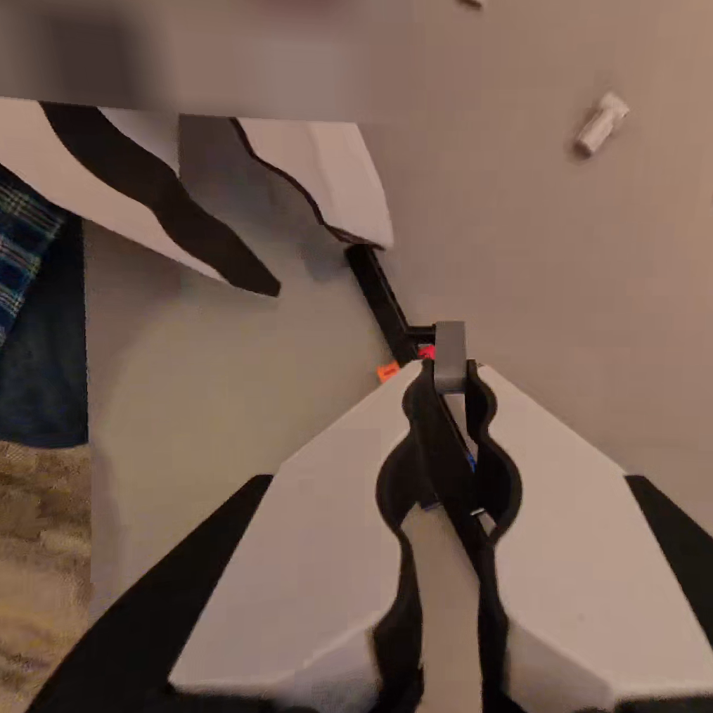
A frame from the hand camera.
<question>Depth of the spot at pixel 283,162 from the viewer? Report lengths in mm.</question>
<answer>142 mm</answer>
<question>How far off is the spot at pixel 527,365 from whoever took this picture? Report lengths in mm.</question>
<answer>186 mm</answer>
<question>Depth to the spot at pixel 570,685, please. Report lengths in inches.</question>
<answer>2.3 in</answer>
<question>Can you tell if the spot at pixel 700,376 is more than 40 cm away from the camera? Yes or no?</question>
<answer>no</answer>
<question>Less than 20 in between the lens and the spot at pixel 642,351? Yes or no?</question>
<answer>yes</answer>
